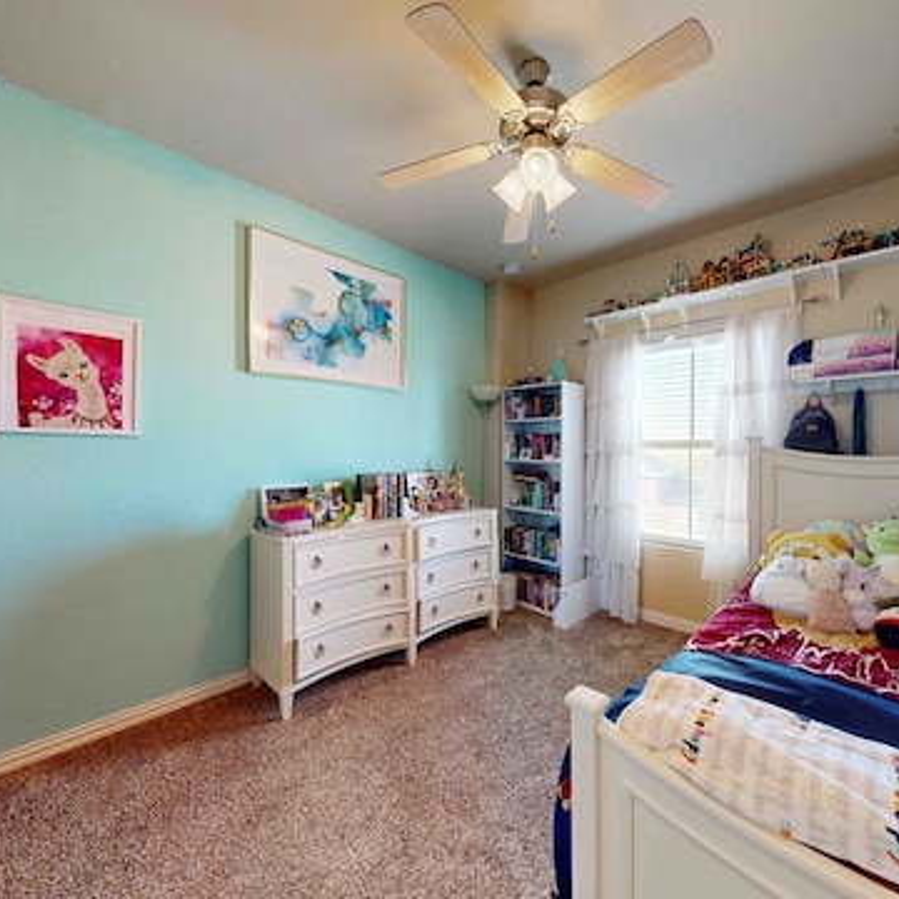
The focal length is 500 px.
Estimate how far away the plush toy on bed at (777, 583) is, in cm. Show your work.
Edge pixels: (749, 588), (812, 588)
Physical span ≈ 22.6 cm
Span in the image = 812 − 749 = 63 px
Distance from the camera = focal length × physical span / span in the image = 500 × 22.6 / 63 = 179.4 cm
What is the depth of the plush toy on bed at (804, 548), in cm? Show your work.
Edge pixels: (761, 556), (850, 545)
Physical span ≈ 36.0 cm
Span in the image = √((850 − 761)² + (556 − 545)²) = 90 px
Distance from the camera = focal length × physical span / span in the image = 500 × 36.0 / 90 = 200.0 cm
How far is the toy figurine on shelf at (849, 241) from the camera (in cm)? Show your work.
Edge pixels: (822, 248), (871, 236)
Physical span ≈ 24.5 cm
Span in the image = √((871 − 822)² + (248 − 236)²) = 50 px
Distance from the camera = focal length × physical span / span in the image = 500 × 24.5 / 50 = 245.0 cm
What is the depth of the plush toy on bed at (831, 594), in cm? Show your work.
Edge pixels: (831, 560), (831, 634)
Physical span ≈ 24.3 cm
Span in the image = 634 − 560 = 74 px
Distance from the camera = focal length × physical span / span in the image = 500 × 24.3 / 74 = 164.2 cm
